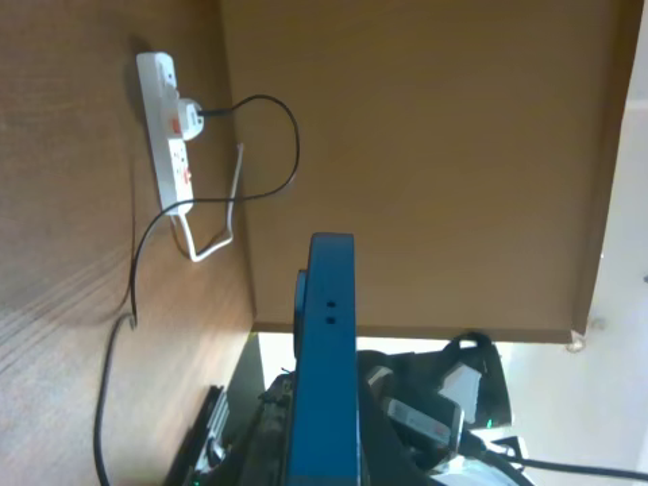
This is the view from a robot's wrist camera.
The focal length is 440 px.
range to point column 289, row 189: 98 centimeters.
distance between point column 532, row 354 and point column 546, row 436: 74 centimeters.
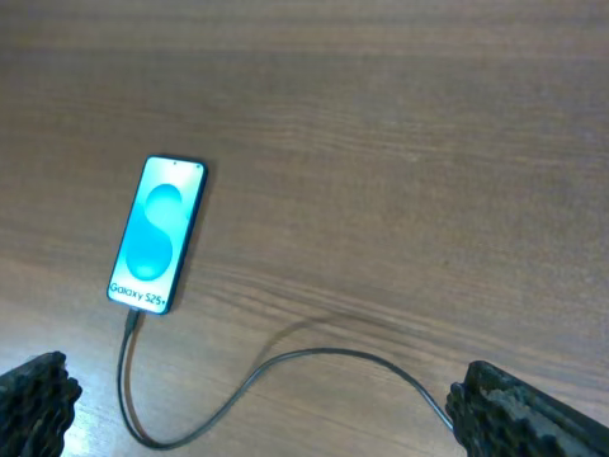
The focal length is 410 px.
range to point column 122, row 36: 49 centimeters.
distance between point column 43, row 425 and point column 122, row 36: 53 centimeters.
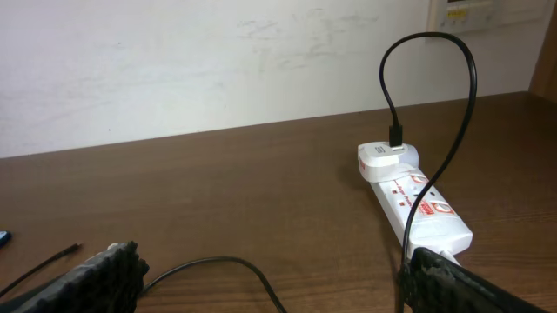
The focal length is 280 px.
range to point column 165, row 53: 54 centimeters.
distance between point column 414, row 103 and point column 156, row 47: 54 centimeters.
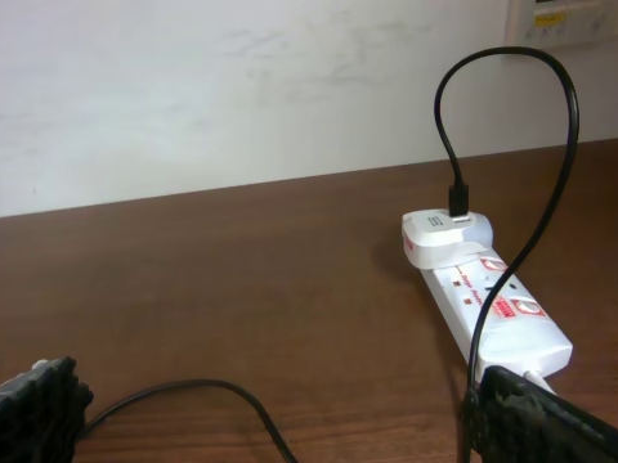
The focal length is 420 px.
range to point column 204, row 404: 29 centimeters.
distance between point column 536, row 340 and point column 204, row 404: 23 centimeters.
